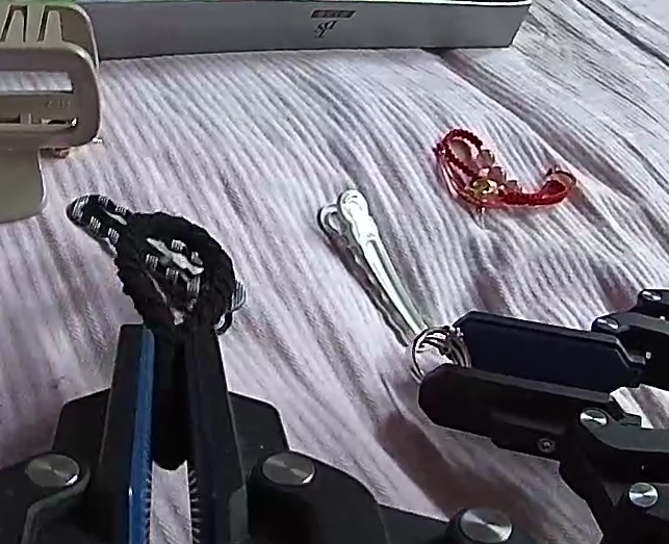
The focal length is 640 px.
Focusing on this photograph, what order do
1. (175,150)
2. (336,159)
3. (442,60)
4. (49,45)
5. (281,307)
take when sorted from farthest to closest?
(442,60) → (336,159) → (175,150) → (281,307) → (49,45)

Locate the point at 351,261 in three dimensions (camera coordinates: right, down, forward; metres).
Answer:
(0.005, -0.003, 0.204)

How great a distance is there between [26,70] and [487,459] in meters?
0.160

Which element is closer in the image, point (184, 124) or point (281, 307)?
point (281, 307)

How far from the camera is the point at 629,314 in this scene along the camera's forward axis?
19.2 centimetres

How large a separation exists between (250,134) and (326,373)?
0.319 feet

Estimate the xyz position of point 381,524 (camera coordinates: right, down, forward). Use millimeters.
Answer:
(7, 32, 77)

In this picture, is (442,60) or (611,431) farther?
(442,60)

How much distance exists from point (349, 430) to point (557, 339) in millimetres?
66

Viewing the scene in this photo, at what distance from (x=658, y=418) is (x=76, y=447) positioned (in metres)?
0.198

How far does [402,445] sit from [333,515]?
8.7 centimetres

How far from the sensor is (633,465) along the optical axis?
0.133 m

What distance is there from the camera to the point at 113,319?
0.146m

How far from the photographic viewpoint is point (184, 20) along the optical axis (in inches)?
9.34

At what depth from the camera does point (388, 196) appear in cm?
22.8

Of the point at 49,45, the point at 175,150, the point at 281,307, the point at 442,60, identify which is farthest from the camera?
the point at 442,60

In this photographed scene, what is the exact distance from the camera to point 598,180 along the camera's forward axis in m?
0.287

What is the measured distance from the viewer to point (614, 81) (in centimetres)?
36.2

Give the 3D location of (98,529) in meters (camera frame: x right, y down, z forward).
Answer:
(-0.028, 0.034, 0.074)

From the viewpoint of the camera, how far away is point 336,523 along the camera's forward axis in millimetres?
76

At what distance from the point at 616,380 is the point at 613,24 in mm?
347

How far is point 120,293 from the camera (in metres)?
0.153
